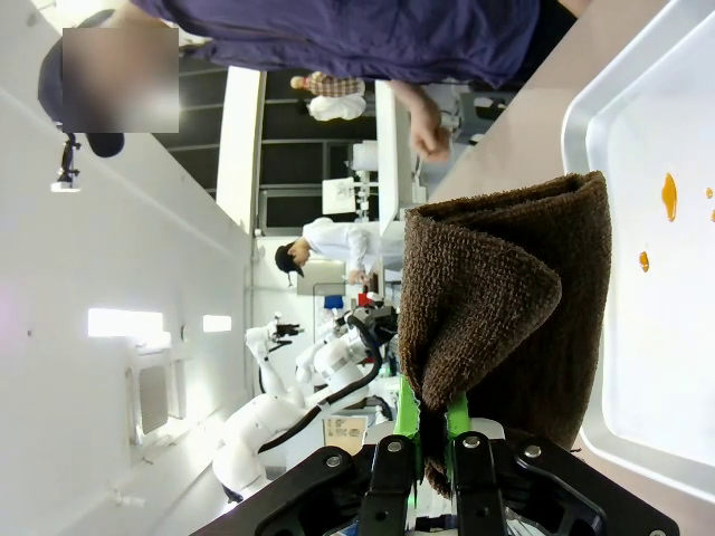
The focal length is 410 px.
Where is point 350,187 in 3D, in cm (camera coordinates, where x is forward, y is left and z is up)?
(517.3, 1.6, 121.0)

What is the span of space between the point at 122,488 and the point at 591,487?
2.731m

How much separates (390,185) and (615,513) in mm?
1964

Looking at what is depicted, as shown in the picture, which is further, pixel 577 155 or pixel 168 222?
pixel 168 222

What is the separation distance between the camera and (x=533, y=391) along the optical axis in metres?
0.124

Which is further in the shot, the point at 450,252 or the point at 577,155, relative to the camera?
the point at 577,155

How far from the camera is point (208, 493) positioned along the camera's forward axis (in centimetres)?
339.5

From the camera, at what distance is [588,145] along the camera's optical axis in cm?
36.7

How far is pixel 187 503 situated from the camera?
2.896 metres

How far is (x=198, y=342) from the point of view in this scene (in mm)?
3701

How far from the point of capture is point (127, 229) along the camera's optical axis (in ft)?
7.973

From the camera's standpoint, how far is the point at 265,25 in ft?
1.698

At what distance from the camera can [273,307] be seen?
5773 millimetres

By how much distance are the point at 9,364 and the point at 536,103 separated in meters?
1.971

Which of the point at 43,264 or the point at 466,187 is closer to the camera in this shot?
the point at 466,187

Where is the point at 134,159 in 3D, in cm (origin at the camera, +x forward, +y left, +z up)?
(248.9, 151.4, 84.9)

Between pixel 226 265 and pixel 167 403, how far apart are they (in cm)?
218.4

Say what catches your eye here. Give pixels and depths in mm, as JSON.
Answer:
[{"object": "folded cloth", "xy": [503, 303], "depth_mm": 103}]
